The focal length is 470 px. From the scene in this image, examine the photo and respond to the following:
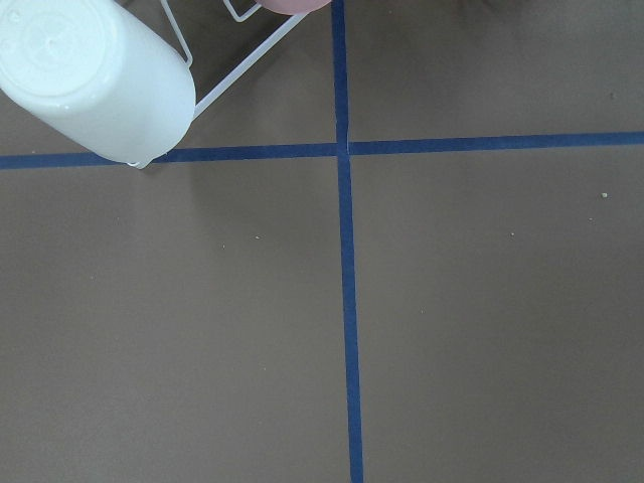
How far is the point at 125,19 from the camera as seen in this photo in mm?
197

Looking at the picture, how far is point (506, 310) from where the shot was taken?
1.160 feet

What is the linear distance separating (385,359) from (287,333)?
77mm

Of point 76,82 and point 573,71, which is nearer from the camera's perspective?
point 76,82

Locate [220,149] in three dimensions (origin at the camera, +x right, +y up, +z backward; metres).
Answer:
(-0.075, 0.070, -0.347)

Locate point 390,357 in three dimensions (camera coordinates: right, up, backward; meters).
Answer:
(0.052, -0.086, -0.353)

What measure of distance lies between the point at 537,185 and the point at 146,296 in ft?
1.00

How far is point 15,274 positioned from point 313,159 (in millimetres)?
237

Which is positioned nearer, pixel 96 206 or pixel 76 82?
pixel 76 82

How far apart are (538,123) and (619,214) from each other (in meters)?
0.09

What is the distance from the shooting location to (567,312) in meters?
0.35

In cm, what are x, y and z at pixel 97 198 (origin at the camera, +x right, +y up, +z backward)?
(-16.7, 3.4, -34.6)

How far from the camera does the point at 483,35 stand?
0.35 meters

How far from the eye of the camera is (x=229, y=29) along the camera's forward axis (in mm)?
344

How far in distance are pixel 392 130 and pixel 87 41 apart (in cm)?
21.8

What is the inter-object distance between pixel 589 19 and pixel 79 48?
0.35 m

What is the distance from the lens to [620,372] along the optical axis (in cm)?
35.6

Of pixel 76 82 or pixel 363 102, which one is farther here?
pixel 363 102

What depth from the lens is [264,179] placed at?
34.8 cm

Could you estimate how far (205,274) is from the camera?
1.145 feet

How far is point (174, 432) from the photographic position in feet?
1.15
